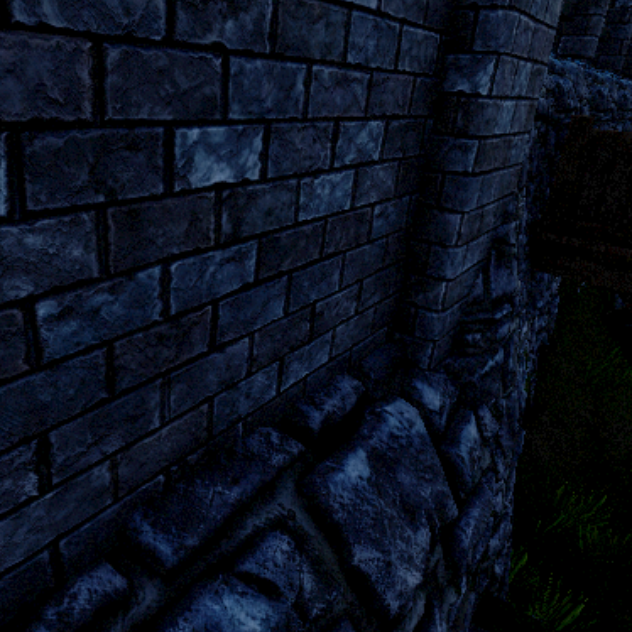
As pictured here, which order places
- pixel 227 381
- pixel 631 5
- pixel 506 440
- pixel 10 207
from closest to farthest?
pixel 10 207 → pixel 227 381 → pixel 506 440 → pixel 631 5

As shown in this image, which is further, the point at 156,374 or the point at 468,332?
the point at 468,332

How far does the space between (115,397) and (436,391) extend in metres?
2.11

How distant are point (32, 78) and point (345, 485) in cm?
186

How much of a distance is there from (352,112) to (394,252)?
0.97 meters

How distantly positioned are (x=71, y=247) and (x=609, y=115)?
993 centimetres

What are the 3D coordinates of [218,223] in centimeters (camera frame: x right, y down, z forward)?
(-31, -29, 167)

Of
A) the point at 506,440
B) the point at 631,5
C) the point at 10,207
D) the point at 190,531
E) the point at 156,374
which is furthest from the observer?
the point at 631,5

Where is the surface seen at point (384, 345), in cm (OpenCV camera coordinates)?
(38, 17, 326)

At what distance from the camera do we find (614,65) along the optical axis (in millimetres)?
10059

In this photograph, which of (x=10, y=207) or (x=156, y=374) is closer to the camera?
(x=10, y=207)

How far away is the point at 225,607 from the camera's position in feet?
5.43

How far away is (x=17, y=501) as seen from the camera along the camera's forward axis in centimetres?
132

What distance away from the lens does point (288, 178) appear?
75.3 inches

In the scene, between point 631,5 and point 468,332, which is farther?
point 631,5

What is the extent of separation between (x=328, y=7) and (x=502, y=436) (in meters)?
3.01

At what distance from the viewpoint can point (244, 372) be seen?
2.05 m

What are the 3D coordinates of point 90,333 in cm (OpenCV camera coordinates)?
(-60, 5, 136)

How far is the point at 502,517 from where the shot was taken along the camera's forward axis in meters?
4.07

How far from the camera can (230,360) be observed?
1.95m

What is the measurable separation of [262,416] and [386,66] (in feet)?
5.04

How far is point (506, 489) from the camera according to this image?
4.04 m

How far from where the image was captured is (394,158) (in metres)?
2.60
